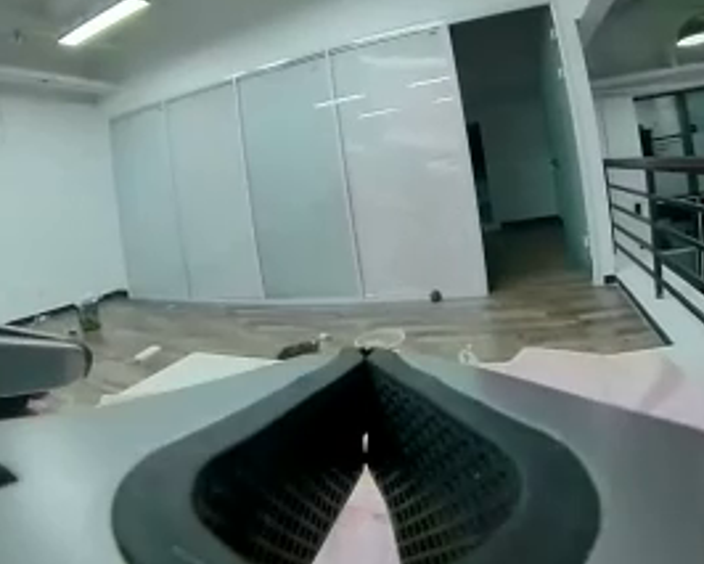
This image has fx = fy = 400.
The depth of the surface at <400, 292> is 140 in.
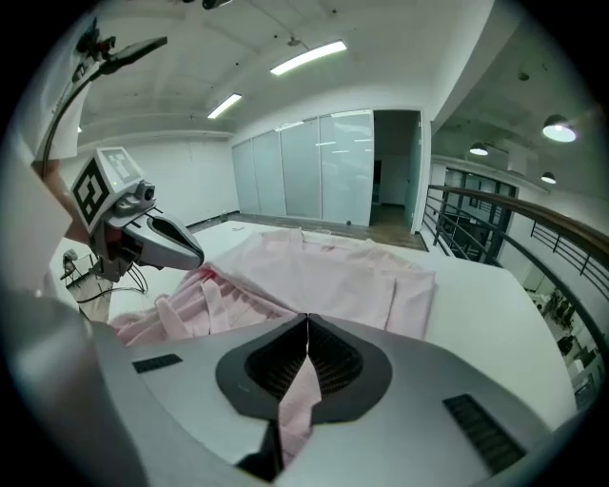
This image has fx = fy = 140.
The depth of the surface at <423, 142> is 68 in.
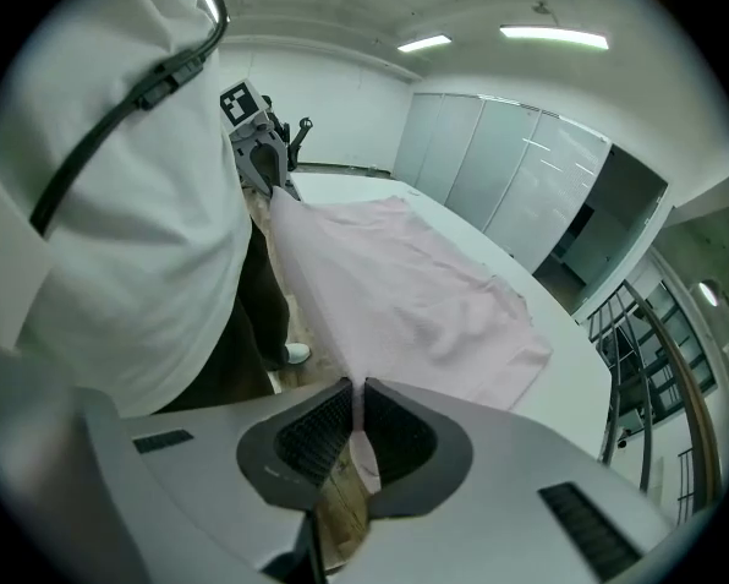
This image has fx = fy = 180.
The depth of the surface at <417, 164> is 151 in.
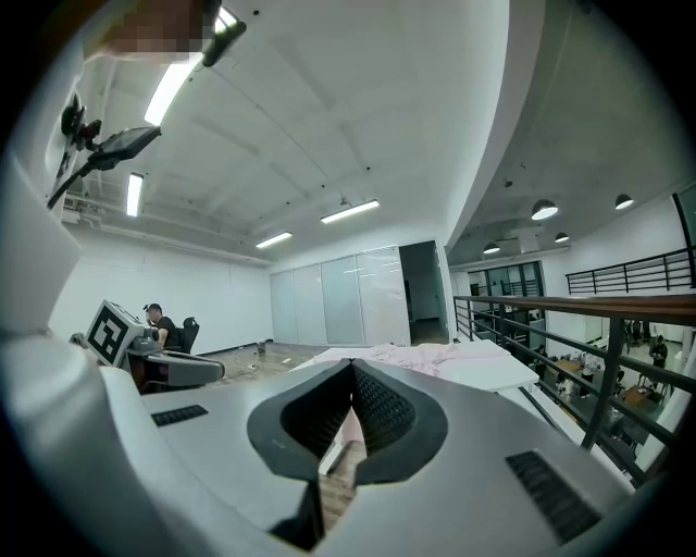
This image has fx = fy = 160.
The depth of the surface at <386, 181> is 127 in.
